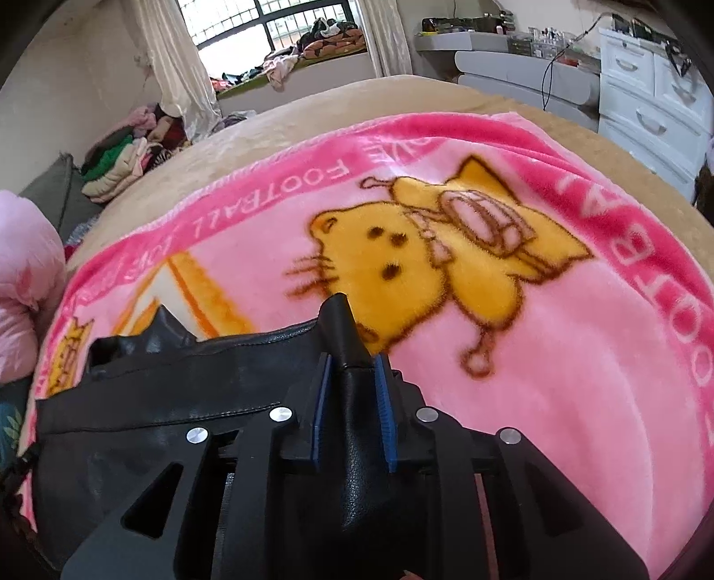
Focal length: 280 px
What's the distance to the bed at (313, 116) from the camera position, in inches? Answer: about 26.1 inches
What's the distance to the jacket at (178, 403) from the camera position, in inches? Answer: about 5.2 inches
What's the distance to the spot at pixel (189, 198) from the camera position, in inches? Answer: about 17.0 inches
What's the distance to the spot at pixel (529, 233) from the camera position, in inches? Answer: about 6.7 inches
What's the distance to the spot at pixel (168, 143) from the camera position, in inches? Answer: about 57.2 inches
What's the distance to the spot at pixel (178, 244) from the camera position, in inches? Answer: about 12.7 inches
